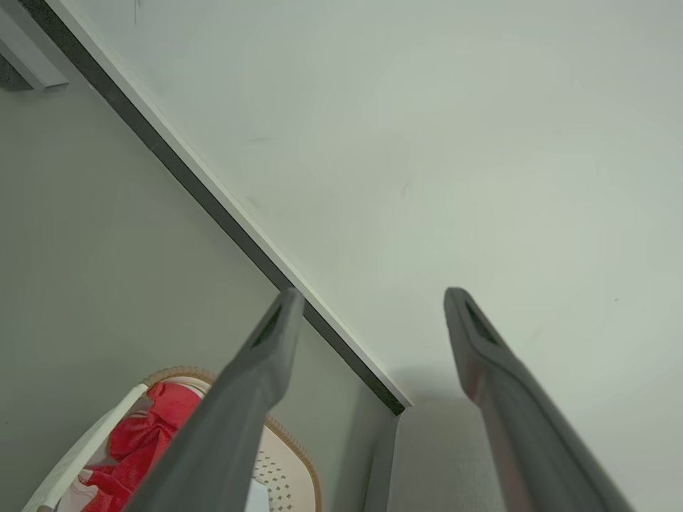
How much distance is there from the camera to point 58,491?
9.82 inches

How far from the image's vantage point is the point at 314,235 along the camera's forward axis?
0.70 metres

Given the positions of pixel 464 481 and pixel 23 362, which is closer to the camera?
pixel 23 362

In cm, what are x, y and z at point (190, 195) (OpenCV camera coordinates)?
(-29.4, -11.9, 70.3)

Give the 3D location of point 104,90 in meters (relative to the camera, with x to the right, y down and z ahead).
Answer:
(-0.412, -0.288, 0.628)

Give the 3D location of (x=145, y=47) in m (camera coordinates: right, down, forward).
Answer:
(-0.315, -0.337, 0.582)

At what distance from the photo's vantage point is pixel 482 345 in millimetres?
77

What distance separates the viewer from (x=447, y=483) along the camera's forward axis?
0.56 m

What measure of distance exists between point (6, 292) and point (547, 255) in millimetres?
792

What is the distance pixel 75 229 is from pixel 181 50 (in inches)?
12.60

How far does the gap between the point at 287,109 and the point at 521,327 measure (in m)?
0.62

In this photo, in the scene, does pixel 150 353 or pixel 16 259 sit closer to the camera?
pixel 16 259

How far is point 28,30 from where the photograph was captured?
56.7 centimetres

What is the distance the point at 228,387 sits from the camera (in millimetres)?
75

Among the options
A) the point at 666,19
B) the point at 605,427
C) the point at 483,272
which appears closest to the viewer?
the point at 666,19

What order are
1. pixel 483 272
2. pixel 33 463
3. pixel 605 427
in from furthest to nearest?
pixel 605 427, pixel 483 272, pixel 33 463

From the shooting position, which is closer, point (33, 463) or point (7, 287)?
point (33, 463)

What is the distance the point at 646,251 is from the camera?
1.837ft

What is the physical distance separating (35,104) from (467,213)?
697mm

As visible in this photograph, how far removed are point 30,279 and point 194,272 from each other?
0.23 meters

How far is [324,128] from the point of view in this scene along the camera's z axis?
58.5 centimetres

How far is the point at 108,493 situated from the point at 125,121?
591mm

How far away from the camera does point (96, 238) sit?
523mm
